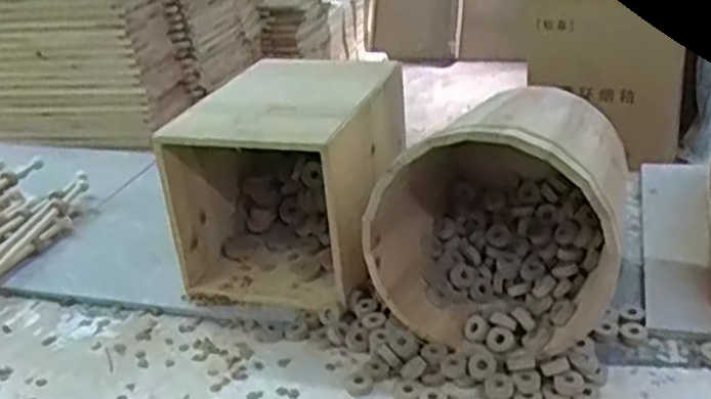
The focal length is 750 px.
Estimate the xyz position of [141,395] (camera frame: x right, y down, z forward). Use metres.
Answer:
(-0.207, 0.190, 0.723)

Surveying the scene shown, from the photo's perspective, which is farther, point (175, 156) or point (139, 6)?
point (139, 6)

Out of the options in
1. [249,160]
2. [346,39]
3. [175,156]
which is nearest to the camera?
[175,156]

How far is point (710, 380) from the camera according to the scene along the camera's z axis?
663mm

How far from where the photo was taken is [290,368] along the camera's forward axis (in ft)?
2.41

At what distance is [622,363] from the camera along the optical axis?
0.69m

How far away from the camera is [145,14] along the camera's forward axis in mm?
1302

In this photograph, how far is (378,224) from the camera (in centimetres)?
71.8

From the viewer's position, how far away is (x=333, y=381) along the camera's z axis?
71.2 cm

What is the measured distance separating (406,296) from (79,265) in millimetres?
440

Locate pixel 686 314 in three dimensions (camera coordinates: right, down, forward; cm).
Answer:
(32.4, 11.3, 73.1)

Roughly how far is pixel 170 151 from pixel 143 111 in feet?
1.78

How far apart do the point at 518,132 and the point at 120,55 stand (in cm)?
82.6

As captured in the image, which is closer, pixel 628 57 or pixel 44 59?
pixel 44 59

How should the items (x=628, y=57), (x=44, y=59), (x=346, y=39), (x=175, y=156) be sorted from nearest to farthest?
(x=175, y=156)
(x=44, y=59)
(x=628, y=57)
(x=346, y=39)

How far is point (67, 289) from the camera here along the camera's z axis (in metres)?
0.90

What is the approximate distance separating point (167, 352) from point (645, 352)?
1.556 feet

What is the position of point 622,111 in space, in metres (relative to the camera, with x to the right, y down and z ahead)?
(0.767, -0.255, 2.144)

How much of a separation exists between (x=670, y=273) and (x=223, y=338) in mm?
477

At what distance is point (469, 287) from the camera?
77.1 cm

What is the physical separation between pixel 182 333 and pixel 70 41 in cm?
68.3

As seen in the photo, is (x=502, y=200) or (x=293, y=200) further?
(x=293, y=200)

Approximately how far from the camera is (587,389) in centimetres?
65.0
